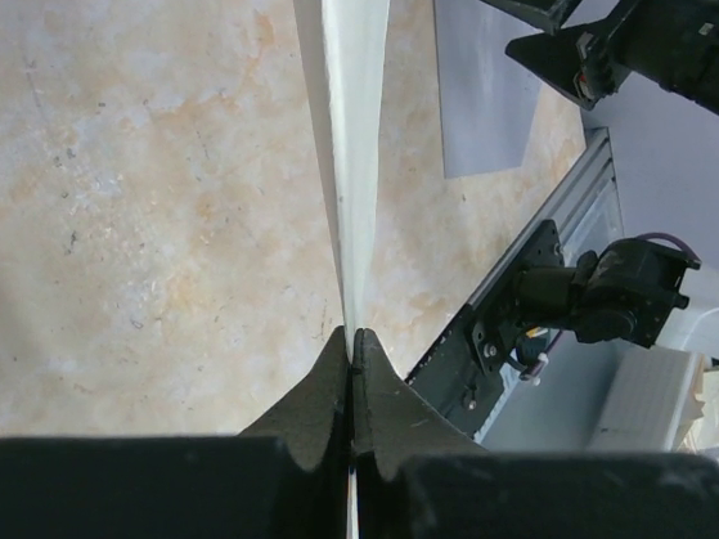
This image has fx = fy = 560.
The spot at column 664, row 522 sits 31mm from the camera.
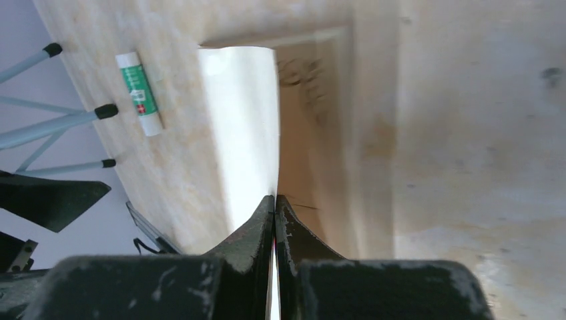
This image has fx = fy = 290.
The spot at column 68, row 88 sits 628mm from the camera.
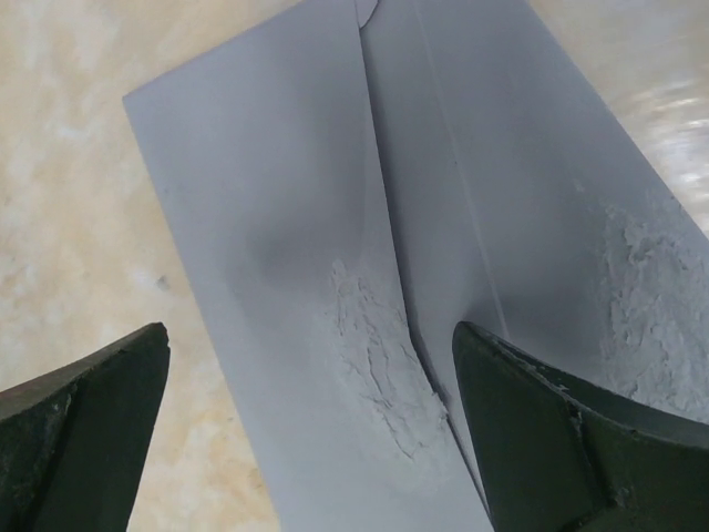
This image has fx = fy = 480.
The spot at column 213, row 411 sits 200mm from the camera.
